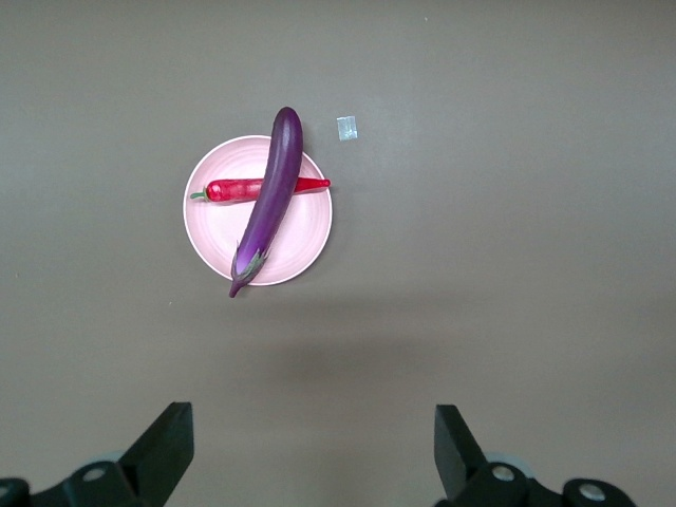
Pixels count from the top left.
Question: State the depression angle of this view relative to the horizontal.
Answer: ~84°

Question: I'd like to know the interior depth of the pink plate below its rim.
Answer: ~1.9 cm

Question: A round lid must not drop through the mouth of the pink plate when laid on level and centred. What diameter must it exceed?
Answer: ~18.6 cm

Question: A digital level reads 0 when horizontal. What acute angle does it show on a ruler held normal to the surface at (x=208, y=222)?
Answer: ~71°

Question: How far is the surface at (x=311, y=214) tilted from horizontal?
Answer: ~17°

